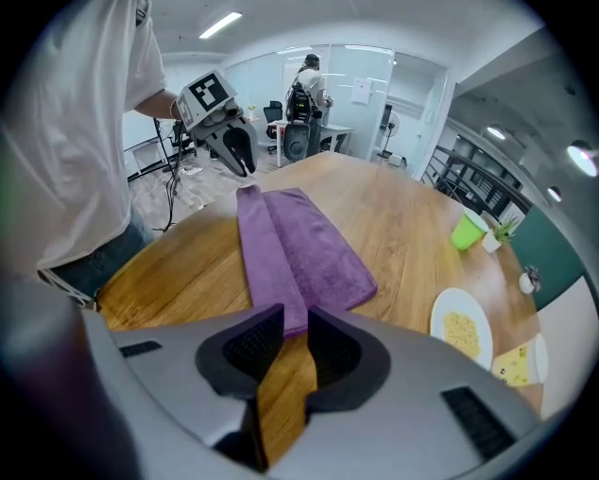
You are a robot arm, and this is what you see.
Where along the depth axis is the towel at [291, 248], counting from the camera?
20.5 cm, roughly.

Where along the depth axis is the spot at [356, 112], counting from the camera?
188.5 cm, roughly.

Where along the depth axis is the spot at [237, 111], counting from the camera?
18.8 cm, roughly.

